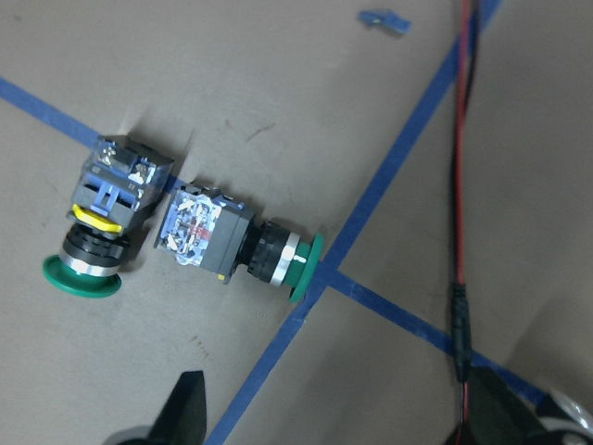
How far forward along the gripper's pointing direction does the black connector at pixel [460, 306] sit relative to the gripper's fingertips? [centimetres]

8.5

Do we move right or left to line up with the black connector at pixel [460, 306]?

right

